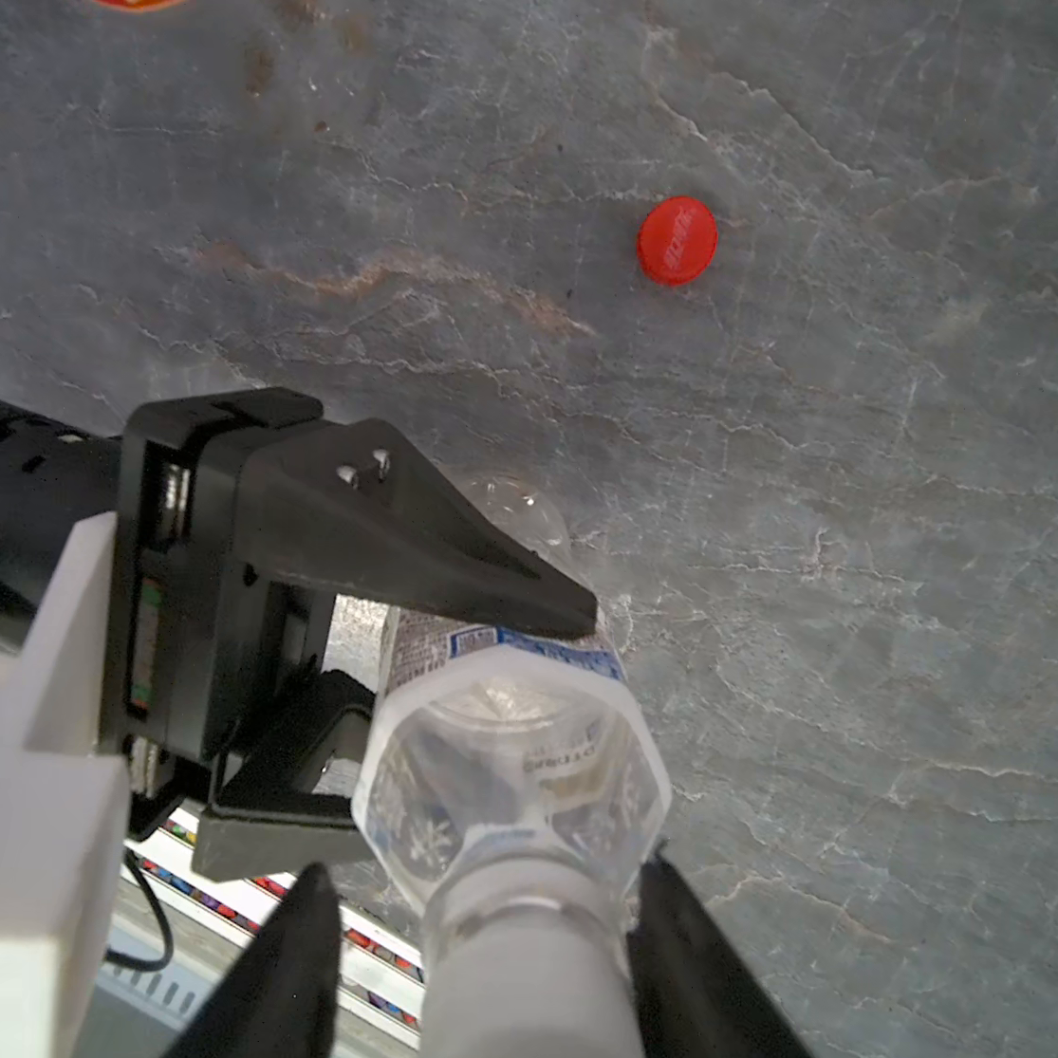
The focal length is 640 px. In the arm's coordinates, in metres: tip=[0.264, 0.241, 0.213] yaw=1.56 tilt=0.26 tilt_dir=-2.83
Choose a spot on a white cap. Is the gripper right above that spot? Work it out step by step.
White cap: at (524, 1022)
Where the gripper would land: (486, 906)
Offset right in the picture ≈ 0.006 m
Offset up in the picture ≈ 0.004 m
Picture right, in the arm's axes = (cos(yaw), sin(yaw)) = (cos(1.56), sin(1.56)) = (0.011, 1.000)
Picture up, in the arm's axes = (-sin(yaw), cos(yaw)) = (-1.000, 0.011)
Move = offset right × picture right + offset up × picture up = 0.006 × (0.011, 1.000) + 0.004 × (-1.000, 0.011) = (-0.004, 0.006) m
Target = tip + move = (0.264, 0.241) + (-0.004, 0.006) = (0.260, 0.247) m
Distance to move = √((-0.004)² + 0.006²) = 0.007 m
Lined up (within 0.02 m)? 0.007 < 0.02, so yes
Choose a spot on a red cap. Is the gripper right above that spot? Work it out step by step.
Red cap: at (678, 239)
Where the gripper would land: (486, 906)
Offset right in the picture ≈ 0.058 m
Offset up in the picture ≈ 0.124 m
Picture right, in the arm's axes = (cos(yaw), sin(yaw)) = (cos(1.56), sin(1.56)) = (0.011, 1.000)
Picture up, in the arm's axes = (-sin(yaw), cos(yaw)) = (-1.000, 0.011)
Move = offset right × picture right + offset up × picture up = 0.058 × (0.011, 1.000) + 0.124 × (-1.000, 0.011) = (-0.123, 0.059) m
Target = tip + move = (0.264, 0.241) + (-0.123, 0.059) = (0.141, 0.300) m
Distance to move = √((-0.123)² + 0.059²) = 0.136 m
Lined up (within 0.02 m)? 0.136 ≥ 0.02, so no
